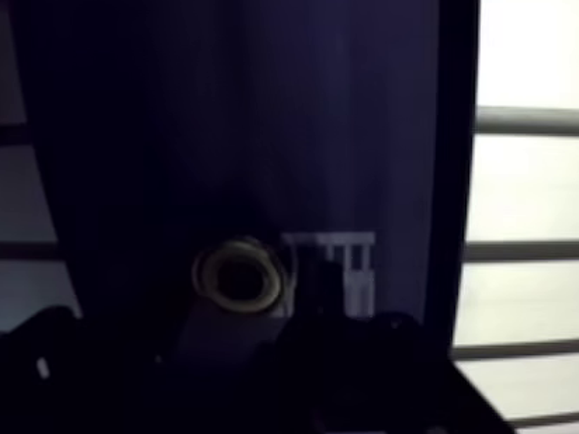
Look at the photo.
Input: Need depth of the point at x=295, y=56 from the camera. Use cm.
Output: roughly 15.3 cm
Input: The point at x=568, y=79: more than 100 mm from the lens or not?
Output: yes
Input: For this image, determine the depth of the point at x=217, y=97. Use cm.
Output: roughly 16.0 cm
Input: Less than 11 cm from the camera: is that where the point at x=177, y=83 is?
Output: no
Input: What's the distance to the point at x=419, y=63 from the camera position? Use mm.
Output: roughly 150 mm
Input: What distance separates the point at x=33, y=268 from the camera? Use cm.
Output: roughly 20.8 cm
